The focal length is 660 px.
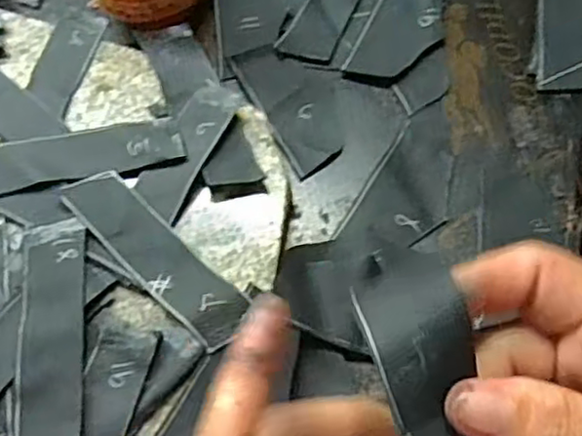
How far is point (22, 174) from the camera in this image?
34.8 centimetres

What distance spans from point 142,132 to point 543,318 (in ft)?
0.779

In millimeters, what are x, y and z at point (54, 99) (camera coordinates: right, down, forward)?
(-133, -66, 373)

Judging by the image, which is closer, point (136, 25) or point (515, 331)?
point (515, 331)

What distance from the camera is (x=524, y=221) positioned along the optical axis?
35.5 centimetres

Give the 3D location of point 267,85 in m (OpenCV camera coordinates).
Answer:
(-0.014, -0.079, 0.399)

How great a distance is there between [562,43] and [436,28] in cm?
7.6

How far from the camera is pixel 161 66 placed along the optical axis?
1.268 feet

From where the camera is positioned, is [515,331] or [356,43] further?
[356,43]

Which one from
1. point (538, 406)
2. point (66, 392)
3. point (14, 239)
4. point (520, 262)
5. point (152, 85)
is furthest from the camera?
point (152, 85)

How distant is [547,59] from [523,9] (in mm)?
41

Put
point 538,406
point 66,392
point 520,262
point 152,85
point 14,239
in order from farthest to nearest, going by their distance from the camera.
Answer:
point 152,85 → point 14,239 → point 66,392 → point 520,262 → point 538,406

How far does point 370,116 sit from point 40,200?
0.189 m

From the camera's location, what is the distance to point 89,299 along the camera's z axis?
0.317 m

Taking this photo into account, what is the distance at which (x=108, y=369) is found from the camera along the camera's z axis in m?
0.305

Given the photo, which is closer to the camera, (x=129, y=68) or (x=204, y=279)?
(x=204, y=279)

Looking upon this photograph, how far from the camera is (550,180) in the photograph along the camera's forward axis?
0.365 m

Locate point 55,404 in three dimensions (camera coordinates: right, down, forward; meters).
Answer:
(-0.105, 0.083, 0.292)

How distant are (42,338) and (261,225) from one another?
0.390 feet

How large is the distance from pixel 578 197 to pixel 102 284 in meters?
0.254

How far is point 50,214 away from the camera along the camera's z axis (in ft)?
1.099

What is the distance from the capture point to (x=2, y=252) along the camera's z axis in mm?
330

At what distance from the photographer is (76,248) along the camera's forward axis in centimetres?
32.7
